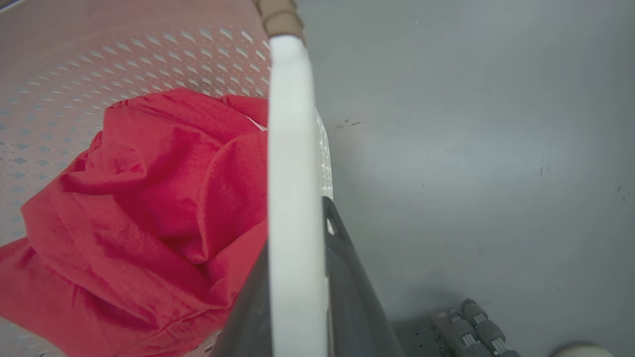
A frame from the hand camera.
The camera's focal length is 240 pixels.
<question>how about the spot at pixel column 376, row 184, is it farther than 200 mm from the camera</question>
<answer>Yes.</answer>
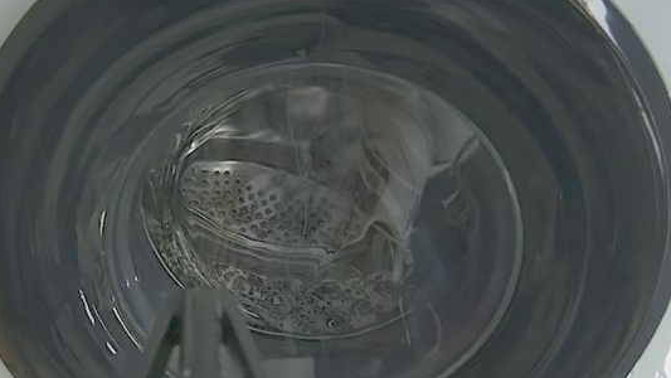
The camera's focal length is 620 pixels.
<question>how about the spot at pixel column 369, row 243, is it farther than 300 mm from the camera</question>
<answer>Yes.</answer>
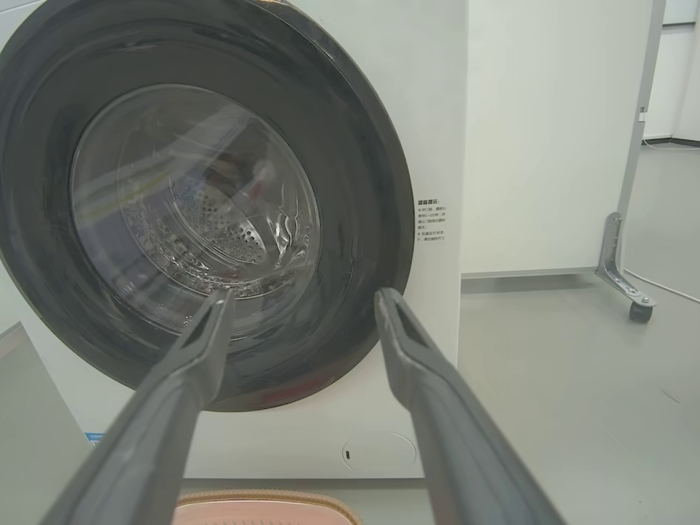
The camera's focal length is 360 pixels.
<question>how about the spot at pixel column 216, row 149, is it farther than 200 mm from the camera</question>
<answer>Yes.</answer>
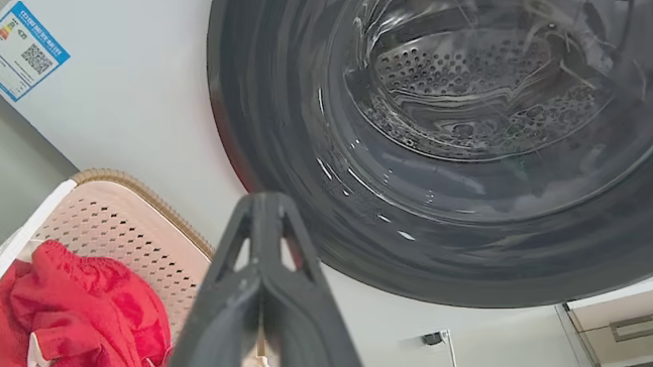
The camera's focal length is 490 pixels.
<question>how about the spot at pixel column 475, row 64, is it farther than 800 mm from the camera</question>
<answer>No.</answer>
